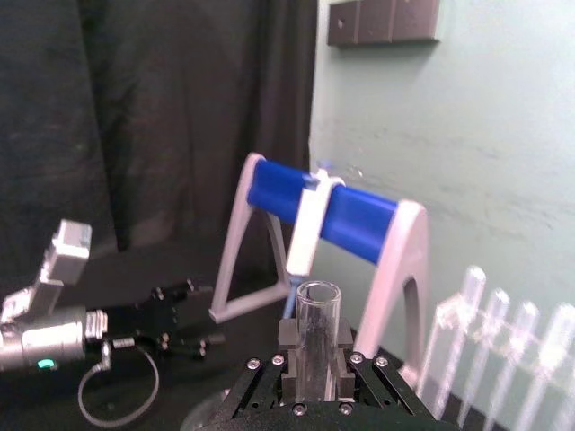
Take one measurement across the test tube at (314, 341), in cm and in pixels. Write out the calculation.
Physical size ≈ 1.5 cm
Edges: (298, 341), (336, 341)
Apparent size = 336 - 298 = 38 px
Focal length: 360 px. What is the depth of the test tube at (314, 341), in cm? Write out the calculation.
Depth = focal length * physical size / apparent size = 360 * 1.5 / 38 = 14.2 cm
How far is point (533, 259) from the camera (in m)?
0.64
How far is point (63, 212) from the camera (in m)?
0.71
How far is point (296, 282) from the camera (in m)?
0.44
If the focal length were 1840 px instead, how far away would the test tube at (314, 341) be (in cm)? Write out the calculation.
Depth = focal length * physical size / apparent size = 1840 * 1.5 / 38 = 72.6 cm
